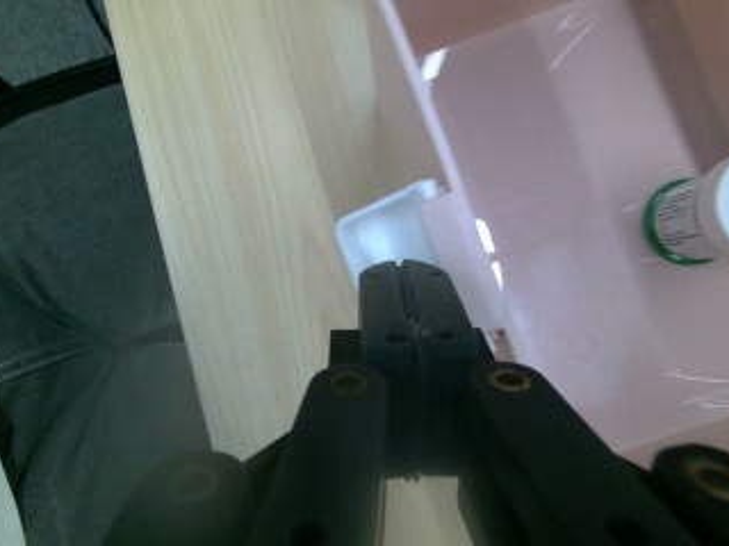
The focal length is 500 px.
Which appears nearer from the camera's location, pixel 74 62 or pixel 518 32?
pixel 518 32

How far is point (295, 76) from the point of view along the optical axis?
0.804 ft

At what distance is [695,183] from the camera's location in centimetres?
19.2

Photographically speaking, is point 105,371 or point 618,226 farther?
point 105,371

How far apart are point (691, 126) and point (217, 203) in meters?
0.23

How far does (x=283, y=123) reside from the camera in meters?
0.24

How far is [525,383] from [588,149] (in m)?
0.19

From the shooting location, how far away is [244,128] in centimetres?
24.6

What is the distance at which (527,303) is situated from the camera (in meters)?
0.23

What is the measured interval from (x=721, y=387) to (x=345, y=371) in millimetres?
227

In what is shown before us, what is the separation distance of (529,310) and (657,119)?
0.351 feet

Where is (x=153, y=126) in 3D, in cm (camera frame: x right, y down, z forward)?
(-10.7, -7.5, 24.9)

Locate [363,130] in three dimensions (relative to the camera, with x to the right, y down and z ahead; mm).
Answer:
(-1, -70, 242)

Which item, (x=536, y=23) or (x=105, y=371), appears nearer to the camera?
(x=536, y=23)

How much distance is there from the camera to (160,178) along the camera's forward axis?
24.8 cm

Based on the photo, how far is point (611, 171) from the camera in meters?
0.23

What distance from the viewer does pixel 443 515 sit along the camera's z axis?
0.766ft

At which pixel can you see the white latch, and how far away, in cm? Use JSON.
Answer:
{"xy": [392, 228], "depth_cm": 12.5}
